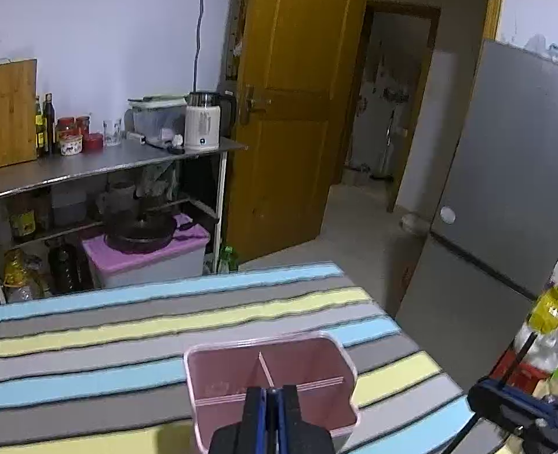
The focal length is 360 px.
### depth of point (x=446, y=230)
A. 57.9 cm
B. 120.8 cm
B. 120.8 cm

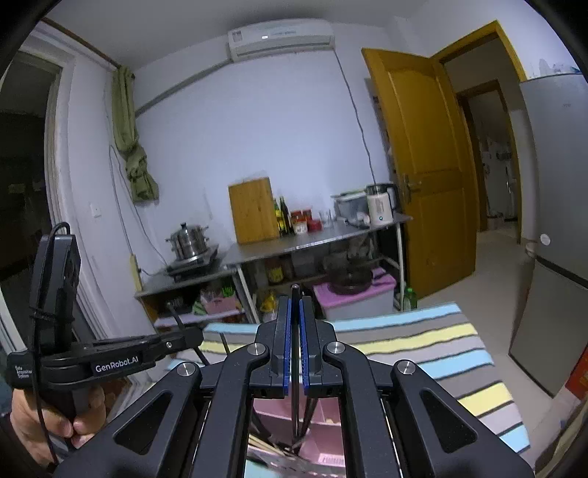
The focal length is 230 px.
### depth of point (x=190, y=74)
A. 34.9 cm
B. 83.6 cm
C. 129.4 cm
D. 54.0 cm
C. 129.4 cm

